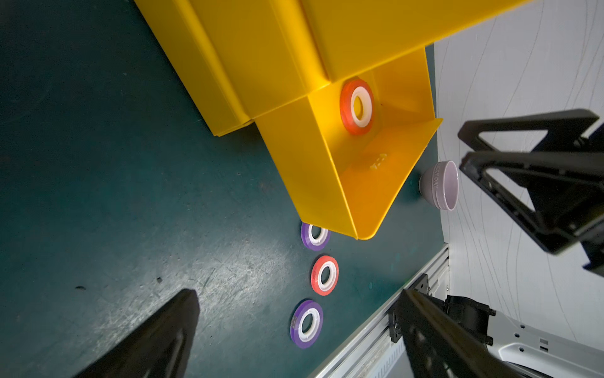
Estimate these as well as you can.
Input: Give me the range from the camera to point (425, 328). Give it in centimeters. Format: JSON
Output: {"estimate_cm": 7.7}
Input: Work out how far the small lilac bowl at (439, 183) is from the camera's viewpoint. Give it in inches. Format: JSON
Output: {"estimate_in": 19.0}
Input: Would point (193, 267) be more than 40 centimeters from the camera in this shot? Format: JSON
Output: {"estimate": false}
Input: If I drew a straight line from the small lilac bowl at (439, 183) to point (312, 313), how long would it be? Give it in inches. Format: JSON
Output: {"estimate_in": 15.6}
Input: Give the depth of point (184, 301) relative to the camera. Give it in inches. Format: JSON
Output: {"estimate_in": 3.4}
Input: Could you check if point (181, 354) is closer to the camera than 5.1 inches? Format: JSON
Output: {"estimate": true}
